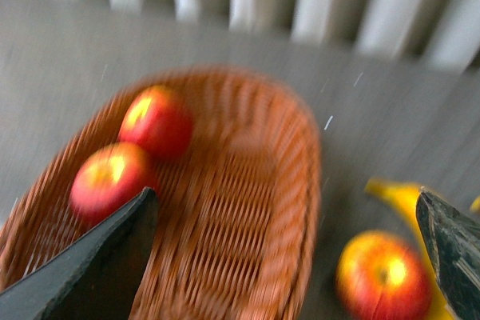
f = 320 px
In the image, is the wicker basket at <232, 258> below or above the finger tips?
The wicker basket at <232, 258> appears below the finger tips in the image.
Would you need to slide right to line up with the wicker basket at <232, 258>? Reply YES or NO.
NO
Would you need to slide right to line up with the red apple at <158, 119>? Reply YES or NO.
NO
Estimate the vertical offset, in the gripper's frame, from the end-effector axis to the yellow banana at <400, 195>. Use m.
The gripper should go 0.159 metres down.
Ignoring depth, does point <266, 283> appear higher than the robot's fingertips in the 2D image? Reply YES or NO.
NO.
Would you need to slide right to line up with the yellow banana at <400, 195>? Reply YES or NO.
YES
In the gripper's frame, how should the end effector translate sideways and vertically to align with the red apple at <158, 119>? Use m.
It's 0.104 metres left and 0.078 metres down in the gripper's frame.
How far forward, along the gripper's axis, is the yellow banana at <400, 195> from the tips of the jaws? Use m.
0.183 metres forward.
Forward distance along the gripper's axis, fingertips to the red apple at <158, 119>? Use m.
I'd say 0.203 metres.
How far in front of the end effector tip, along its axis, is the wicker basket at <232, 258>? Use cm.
11.4 centimetres more.
